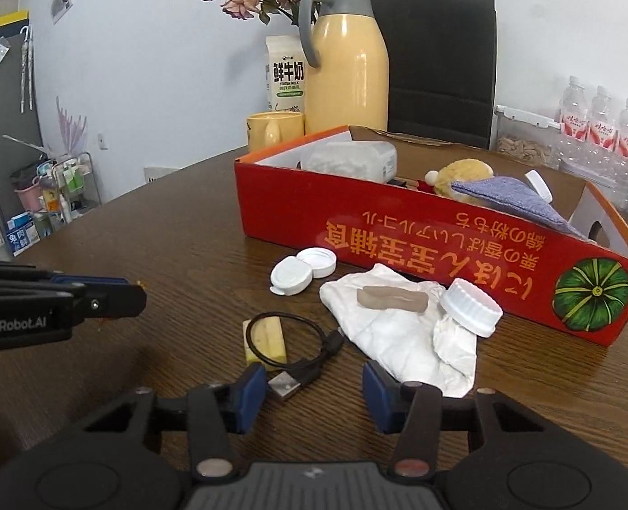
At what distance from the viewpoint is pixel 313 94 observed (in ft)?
1.613

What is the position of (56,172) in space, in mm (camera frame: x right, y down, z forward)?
(-1257, -445, 1256)

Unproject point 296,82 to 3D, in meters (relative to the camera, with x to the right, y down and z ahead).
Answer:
(-0.034, -0.337, 0.594)

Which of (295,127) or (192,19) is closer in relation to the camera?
(295,127)

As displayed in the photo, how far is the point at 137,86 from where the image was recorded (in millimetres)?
1054

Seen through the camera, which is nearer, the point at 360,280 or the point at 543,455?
the point at 543,455

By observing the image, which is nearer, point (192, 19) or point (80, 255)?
point (80, 255)

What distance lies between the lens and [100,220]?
1.215ft

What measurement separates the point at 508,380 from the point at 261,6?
711mm

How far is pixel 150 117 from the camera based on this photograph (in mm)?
1092

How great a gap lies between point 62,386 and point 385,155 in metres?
0.298

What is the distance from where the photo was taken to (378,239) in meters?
0.233

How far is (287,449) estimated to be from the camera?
0.131m

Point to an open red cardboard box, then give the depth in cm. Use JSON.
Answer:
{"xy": [427, 253], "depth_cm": 21.7}

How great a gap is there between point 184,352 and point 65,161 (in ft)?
5.595

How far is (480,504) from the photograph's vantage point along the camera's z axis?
38 millimetres

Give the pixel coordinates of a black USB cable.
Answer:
[296, 362]

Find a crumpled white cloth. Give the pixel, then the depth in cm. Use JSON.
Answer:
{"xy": [396, 339], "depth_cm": 17.7}

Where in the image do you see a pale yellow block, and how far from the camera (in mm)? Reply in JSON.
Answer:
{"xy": [267, 339], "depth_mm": 176}

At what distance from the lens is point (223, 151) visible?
3.223 feet

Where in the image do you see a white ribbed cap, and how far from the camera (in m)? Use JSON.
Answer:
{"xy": [472, 308], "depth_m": 0.175}

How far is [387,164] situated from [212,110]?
840 mm
